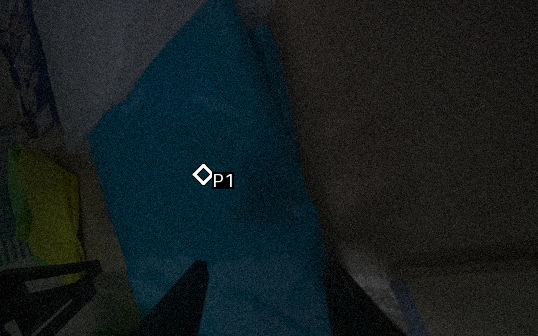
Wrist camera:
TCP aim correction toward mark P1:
Left: 42mm, up: 27mm.
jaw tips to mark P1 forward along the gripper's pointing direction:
47mm.
